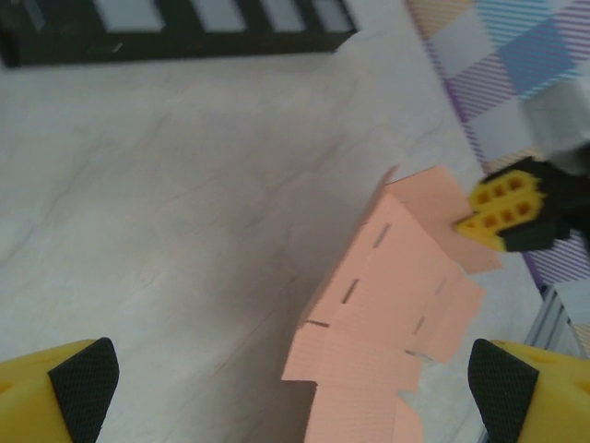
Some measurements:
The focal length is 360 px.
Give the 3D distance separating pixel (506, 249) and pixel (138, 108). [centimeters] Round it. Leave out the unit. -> 30
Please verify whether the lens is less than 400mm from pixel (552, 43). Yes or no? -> no
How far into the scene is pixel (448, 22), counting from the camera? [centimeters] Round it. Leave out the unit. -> 66
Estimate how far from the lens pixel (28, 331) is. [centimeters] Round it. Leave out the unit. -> 20
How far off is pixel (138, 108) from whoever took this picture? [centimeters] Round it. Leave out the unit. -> 28
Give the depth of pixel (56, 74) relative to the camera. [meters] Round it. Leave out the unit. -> 0.25
